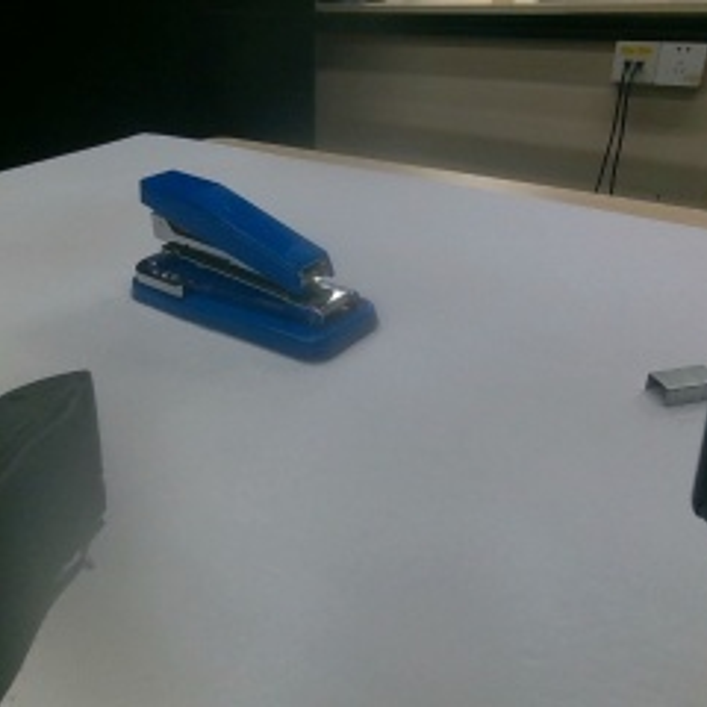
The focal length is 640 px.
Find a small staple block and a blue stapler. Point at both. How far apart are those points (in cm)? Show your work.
Small staple block: at (679, 387), depth ~ 23.8 cm
Blue stapler: at (237, 275), depth ~ 30.3 cm
Gap in the image plane ~ 18.2 cm
Depth gap = 30.3 - 23.8 = 6.5 cm
Distance = sqrt(gap in the image plane**2 + depth gap**2) = sqrt(18.2**2 + 6.5**2) = 19.3 cm
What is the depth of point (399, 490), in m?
0.207
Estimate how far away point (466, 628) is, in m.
0.163
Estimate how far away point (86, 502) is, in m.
0.083
